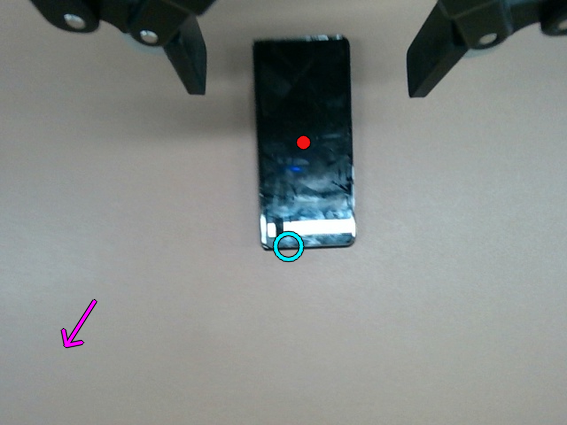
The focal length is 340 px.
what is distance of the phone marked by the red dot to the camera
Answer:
roughly 25.0 centimeters
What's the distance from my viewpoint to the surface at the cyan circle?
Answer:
roughly 25.8 centimeters
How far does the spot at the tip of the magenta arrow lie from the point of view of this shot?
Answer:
roughly 28.7 centimeters
